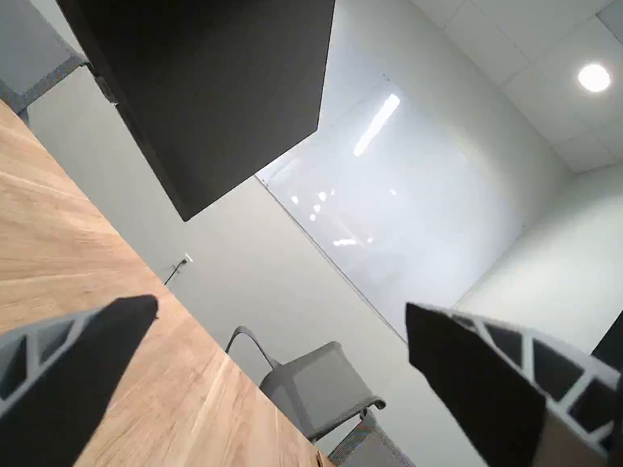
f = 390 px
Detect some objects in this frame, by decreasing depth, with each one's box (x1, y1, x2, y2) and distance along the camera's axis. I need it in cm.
- whiteboard: [259, 77, 524, 339], 268.1 cm
- grey mesh chair: [226, 326, 386, 441], 140.8 cm

